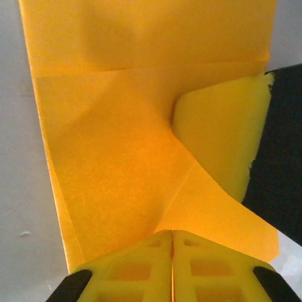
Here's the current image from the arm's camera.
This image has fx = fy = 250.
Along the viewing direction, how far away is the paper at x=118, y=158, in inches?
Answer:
around 3.4 inches
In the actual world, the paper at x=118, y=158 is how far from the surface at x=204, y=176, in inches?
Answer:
around 1.8 inches
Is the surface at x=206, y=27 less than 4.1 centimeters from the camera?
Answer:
nope
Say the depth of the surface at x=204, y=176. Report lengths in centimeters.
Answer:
around 11.2 centimeters
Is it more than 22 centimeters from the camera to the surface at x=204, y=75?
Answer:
nope
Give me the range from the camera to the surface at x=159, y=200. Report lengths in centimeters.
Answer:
around 10.2 centimeters
